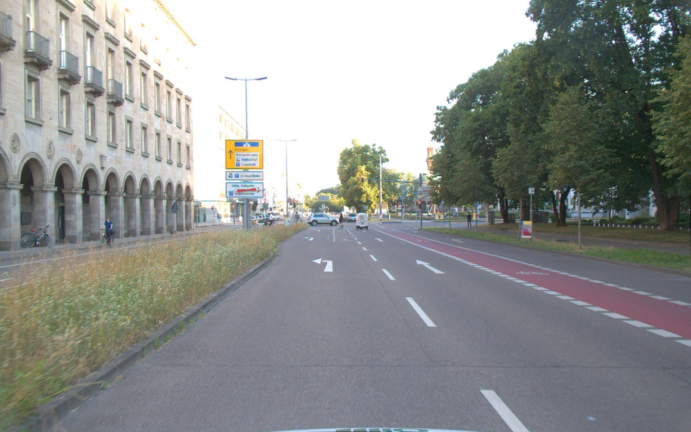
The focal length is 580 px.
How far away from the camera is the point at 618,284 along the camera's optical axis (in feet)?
43.8

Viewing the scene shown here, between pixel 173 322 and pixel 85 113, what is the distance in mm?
33998

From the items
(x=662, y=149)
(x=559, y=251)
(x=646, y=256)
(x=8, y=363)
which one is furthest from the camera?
(x=559, y=251)

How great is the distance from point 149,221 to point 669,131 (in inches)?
1677

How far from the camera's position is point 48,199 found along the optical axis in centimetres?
3224

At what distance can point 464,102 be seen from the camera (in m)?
53.8

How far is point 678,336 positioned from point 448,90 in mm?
51111

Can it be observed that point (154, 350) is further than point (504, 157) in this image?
No

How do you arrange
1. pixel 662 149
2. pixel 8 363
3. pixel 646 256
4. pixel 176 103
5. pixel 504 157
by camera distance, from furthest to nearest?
pixel 176 103
pixel 504 157
pixel 646 256
pixel 662 149
pixel 8 363

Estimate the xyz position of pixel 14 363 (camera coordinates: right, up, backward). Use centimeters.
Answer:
(-249, -107, -430)

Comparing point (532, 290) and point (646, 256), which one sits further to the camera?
point (646, 256)

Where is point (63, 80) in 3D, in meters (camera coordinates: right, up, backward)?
(-16.89, 7.38, -34.13)

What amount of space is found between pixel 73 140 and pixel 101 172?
449 centimetres

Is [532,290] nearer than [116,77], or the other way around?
[532,290]

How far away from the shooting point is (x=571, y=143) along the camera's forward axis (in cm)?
2593

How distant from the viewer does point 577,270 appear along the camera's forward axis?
16.5 metres

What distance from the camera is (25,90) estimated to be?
2991 centimetres

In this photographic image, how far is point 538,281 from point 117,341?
10516 millimetres

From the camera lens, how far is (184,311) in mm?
8048

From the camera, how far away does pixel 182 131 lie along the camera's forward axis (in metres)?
61.1

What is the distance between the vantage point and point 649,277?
14.8 meters

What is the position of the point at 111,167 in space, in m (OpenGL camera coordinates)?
(-17.09, 3.08, -41.36)

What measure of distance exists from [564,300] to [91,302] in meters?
8.02
